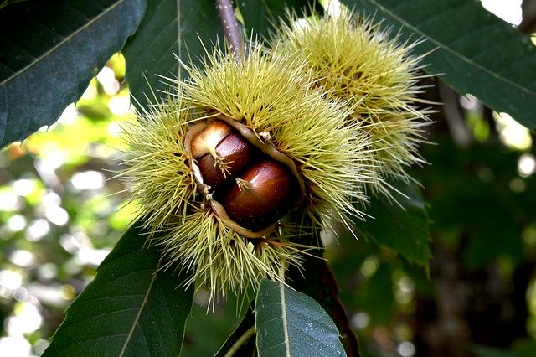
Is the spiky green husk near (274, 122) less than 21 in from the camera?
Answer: Yes.
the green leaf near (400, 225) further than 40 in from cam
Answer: No.
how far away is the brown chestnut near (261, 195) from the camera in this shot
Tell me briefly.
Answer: Estimated at 12.0 in.
